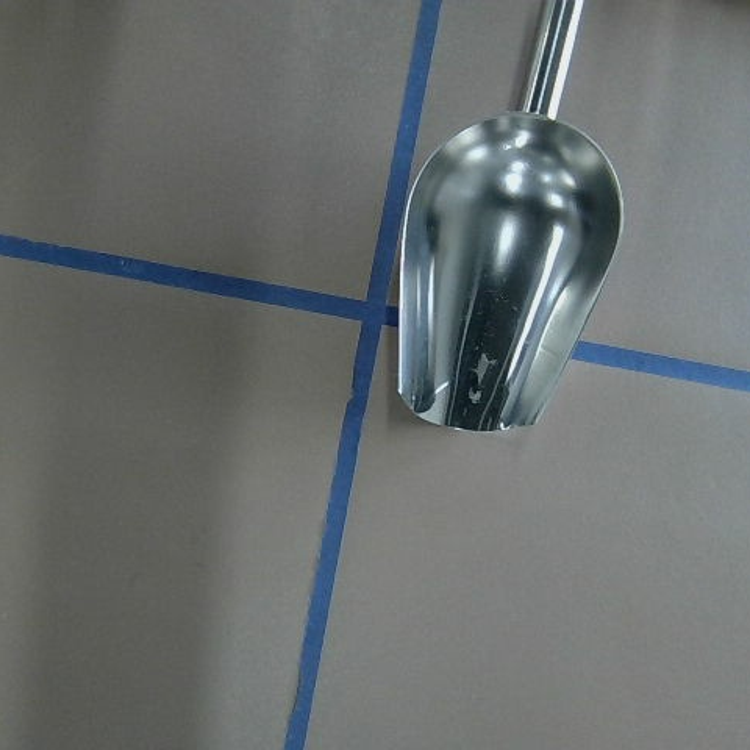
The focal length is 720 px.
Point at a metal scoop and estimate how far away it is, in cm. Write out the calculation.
Position in the image: (511, 297)
Edges: (416, 177), (614, 253)
Apparent span = √((614 - 416)² + (253 - 177)²) = 212 px
Physical span ≈ 9.4 cm
Distance from the camera = focal length · physical span / apparent span = 720 · 9.4 / 212 = 31.9 cm
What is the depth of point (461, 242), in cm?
33.0
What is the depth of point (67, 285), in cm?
35.3
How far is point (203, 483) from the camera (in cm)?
35.6
